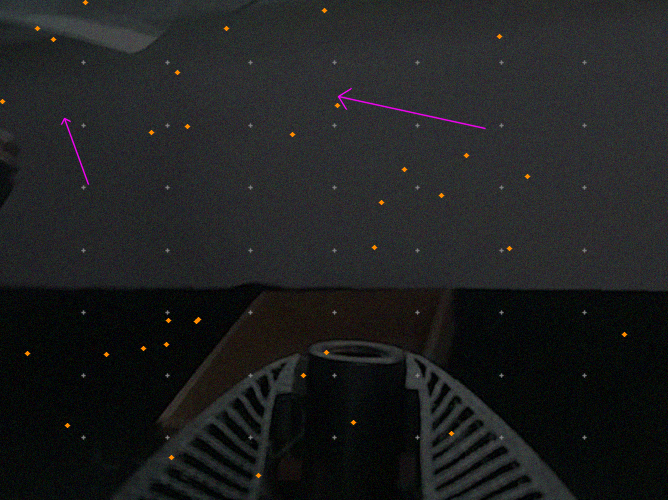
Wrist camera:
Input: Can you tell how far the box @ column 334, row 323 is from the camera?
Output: 0.493 m
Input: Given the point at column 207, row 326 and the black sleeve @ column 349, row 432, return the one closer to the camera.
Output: The black sleeve @ column 349, row 432
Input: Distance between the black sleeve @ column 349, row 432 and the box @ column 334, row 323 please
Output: 0.375 m
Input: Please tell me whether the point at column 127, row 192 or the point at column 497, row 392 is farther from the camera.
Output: The point at column 127, row 192
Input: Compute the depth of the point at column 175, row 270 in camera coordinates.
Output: 0.623 m
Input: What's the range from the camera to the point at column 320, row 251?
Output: 0.558 m
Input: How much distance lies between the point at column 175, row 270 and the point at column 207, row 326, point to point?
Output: 0.100 m
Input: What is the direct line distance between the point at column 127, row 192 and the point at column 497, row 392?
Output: 0.380 m
